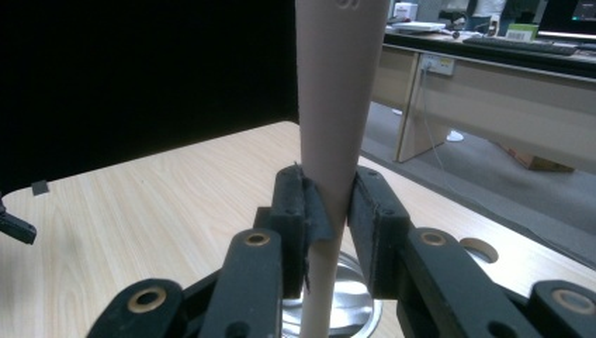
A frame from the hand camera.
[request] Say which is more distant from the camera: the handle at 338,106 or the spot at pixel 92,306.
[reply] the spot at pixel 92,306
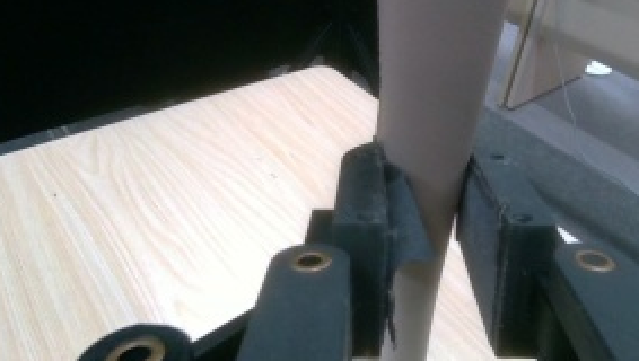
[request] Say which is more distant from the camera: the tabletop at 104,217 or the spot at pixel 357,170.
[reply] the tabletop at 104,217
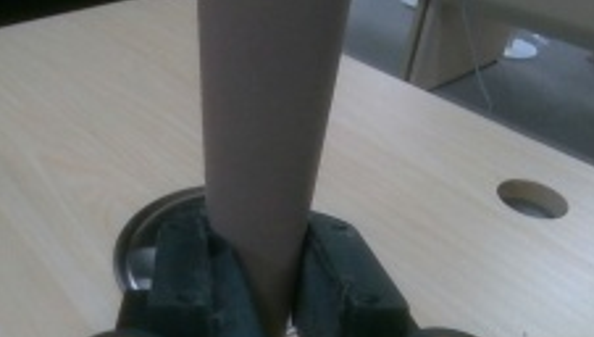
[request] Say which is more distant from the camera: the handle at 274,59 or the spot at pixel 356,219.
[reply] the spot at pixel 356,219
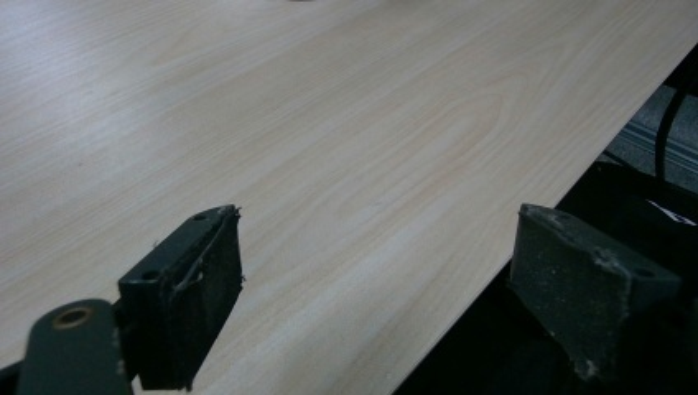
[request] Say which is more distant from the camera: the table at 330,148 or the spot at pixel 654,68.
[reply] the spot at pixel 654,68
